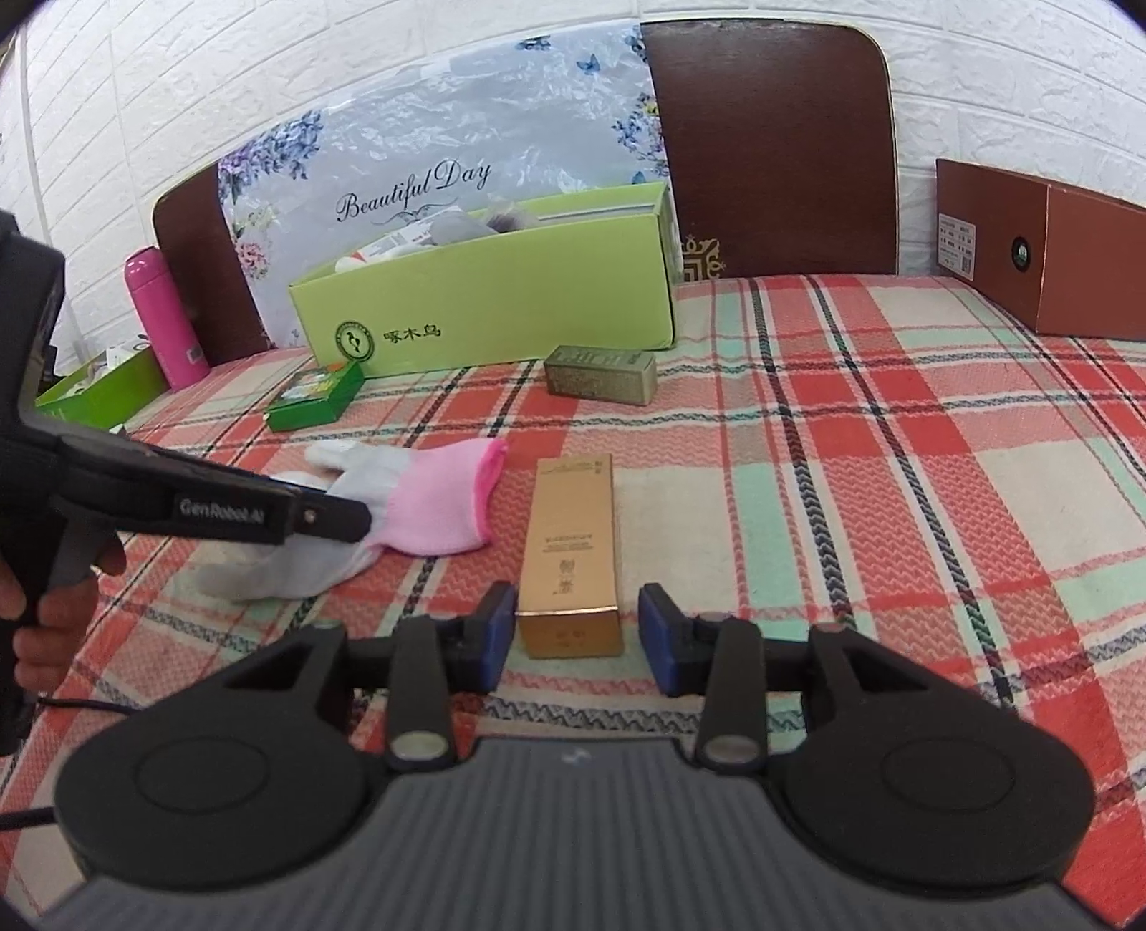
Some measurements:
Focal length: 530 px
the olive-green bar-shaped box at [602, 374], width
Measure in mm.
About 29 millimeters.
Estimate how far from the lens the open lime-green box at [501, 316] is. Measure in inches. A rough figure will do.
About 13 inches.
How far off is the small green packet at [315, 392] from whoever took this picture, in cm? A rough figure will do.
About 34 centimeters.
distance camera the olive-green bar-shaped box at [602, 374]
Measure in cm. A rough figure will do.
About 29 centimeters.
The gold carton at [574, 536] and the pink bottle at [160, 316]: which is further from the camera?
The pink bottle.
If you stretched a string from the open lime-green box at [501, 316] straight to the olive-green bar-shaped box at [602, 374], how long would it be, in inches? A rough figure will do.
About 4 inches.
